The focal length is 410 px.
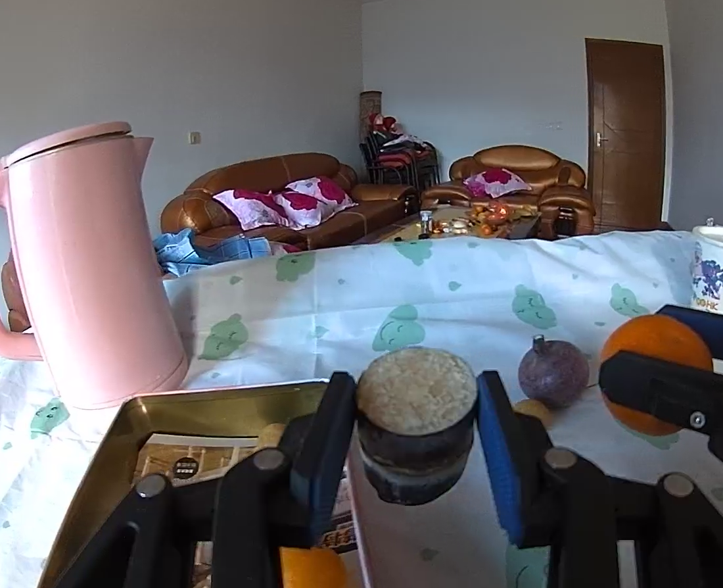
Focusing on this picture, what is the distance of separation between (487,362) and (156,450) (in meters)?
0.271

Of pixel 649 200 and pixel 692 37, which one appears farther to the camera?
pixel 649 200

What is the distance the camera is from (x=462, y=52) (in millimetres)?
3800

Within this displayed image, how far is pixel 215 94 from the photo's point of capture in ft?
8.901

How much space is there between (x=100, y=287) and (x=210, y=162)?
2.897 m

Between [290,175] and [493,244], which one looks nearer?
[493,244]

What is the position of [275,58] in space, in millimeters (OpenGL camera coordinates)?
(-854, 2120, -3163)

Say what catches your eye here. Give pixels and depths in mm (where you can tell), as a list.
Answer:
- orange (311, 585): 129 mm
- passion fruit (555, 374): 242 mm
- small yellowish fruit (535, 410)
- gold tin box (98, 463): 178 mm

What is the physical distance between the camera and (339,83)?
13.326 ft

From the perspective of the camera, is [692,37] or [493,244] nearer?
[493,244]

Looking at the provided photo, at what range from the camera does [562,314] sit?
38.9 centimetres

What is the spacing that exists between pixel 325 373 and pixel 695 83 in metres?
4.019

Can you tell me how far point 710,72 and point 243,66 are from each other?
12.861 ft

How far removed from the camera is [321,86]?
380.5 centimetres

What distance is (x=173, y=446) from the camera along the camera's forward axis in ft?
0.804

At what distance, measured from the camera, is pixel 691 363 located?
10.2cm

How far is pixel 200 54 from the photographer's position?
8.168 feet

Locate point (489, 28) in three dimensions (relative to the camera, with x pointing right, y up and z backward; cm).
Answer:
(132.4, 292.9, -355.8)
